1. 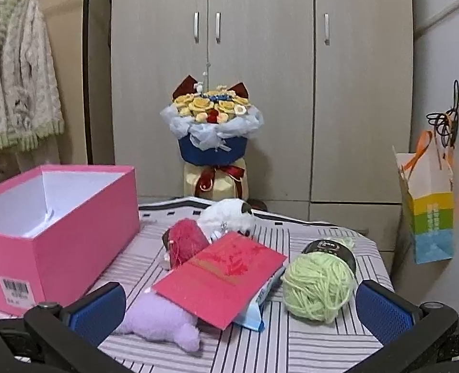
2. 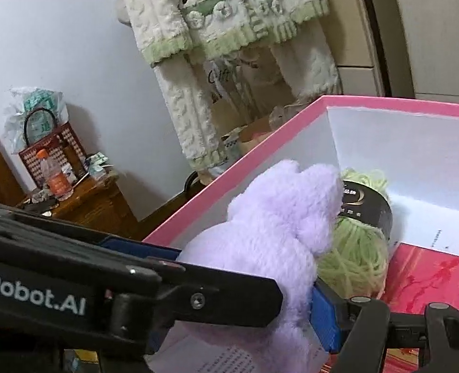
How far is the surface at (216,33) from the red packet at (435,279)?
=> about 788 millimeters
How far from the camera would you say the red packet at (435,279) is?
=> about 241 millimeters
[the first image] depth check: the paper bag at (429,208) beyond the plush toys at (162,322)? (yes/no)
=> yes
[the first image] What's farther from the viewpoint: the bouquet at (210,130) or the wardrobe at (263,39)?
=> the wardrobe
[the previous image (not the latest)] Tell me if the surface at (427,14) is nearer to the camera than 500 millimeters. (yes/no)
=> no
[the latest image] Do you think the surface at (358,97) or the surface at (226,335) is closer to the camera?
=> the surface at (226,335)
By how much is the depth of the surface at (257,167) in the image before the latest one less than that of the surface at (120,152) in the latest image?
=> 245 millimeters
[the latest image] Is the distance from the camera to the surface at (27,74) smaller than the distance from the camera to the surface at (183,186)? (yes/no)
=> yes
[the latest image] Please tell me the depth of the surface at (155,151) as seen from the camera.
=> about 1565 millimeters
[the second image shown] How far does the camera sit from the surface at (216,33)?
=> about 852 millimeters
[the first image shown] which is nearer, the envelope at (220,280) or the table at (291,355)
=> the table
